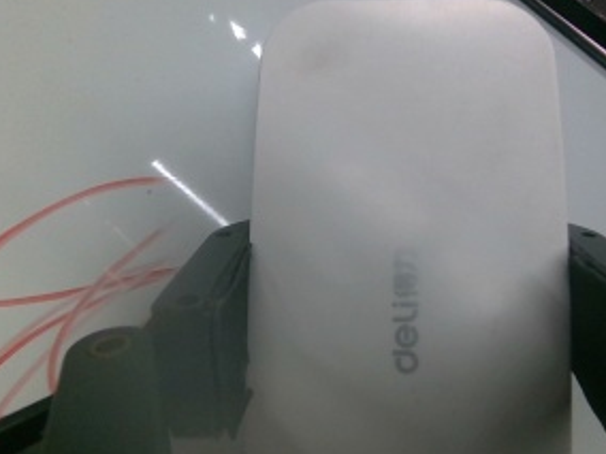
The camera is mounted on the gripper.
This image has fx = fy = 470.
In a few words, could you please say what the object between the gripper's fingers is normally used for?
Wiping marks off a whiteboard.

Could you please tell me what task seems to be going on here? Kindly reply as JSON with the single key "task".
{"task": "wiping red marks off a white surface"}

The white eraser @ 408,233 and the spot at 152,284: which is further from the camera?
The spot at 152,284.

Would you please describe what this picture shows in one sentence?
A dark gripper holds a pale, rounded object labelled "deli" over a glossy white surface with curved red lines on it.

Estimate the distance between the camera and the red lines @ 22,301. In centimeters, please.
Approx. 12.9 cm.

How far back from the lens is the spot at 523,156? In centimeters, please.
Approx. 8.3 cm.

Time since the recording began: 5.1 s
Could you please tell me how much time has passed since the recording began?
5.1 seconds have passed since the recording began.

